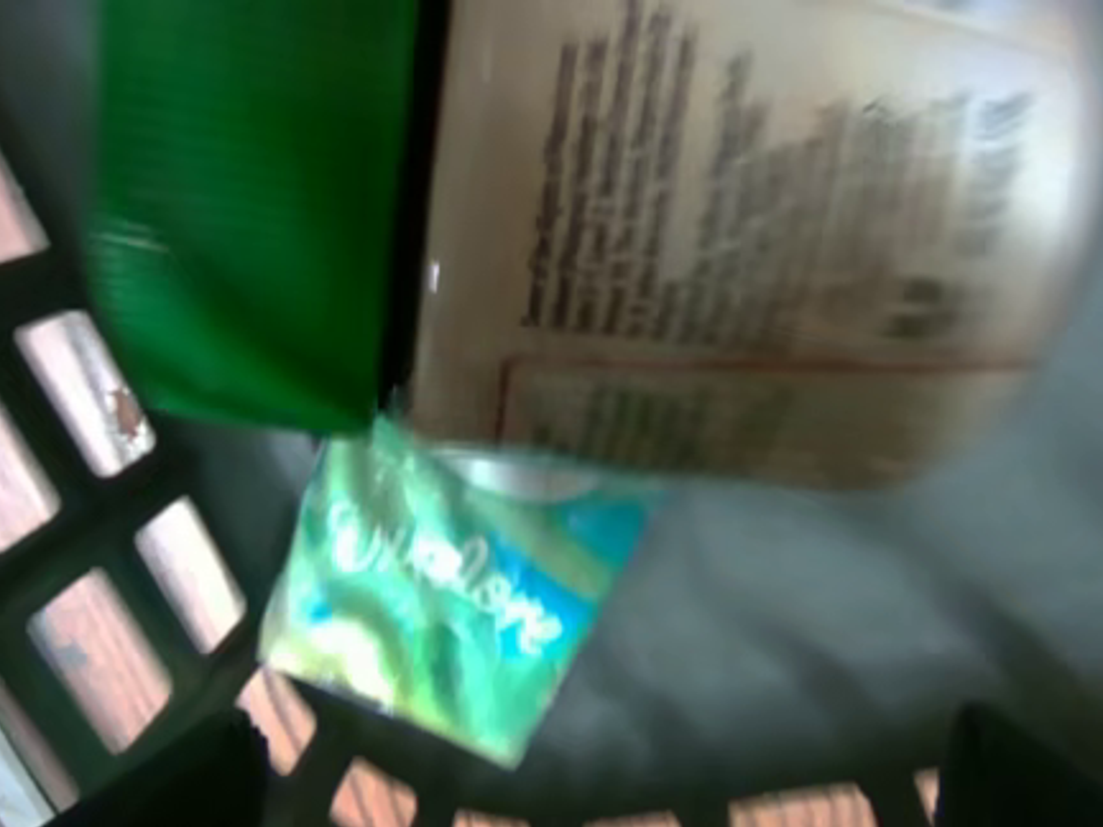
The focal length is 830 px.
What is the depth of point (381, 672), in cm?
14.4
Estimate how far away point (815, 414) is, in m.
0.077
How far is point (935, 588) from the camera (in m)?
0.159
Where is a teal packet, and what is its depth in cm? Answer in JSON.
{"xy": [460, 550], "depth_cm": 13.0}
